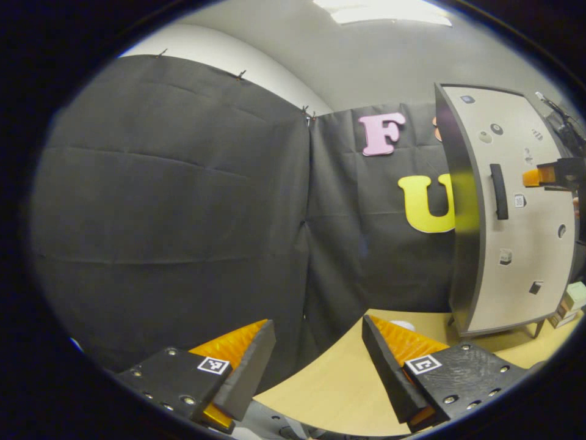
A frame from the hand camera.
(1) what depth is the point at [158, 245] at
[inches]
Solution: 21.0 in.
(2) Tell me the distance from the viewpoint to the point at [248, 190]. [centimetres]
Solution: 85.8 cm.
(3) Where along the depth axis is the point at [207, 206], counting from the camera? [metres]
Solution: 0.700 m.
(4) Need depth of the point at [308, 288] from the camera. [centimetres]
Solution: 106.5 cm.
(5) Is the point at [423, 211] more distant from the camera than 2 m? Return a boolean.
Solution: False
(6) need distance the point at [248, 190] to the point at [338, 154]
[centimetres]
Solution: 61.0 cm.
